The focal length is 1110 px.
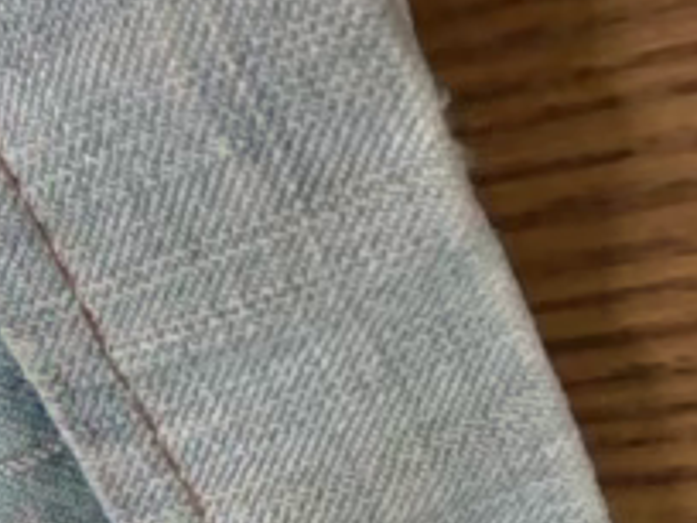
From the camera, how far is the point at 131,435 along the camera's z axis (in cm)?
9.2

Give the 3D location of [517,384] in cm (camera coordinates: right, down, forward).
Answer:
(1.3, 0.9, 8.4)

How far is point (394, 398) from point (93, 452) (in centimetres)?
2.7

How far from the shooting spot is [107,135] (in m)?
0.087

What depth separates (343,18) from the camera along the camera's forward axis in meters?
0.081

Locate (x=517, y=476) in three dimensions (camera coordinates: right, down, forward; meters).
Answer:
(0.013, 0.017, 0.087)

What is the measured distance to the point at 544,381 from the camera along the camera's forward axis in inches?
3.26

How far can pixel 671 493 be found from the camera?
84 millimetres

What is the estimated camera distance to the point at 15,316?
0.302 feet

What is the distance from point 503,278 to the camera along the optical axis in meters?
0.081

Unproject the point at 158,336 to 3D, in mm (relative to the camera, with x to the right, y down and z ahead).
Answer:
(-16, 6, 90)

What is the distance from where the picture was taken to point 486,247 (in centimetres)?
8.1

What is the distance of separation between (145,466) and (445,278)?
3.0 cm

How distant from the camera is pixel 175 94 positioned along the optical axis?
0.085m
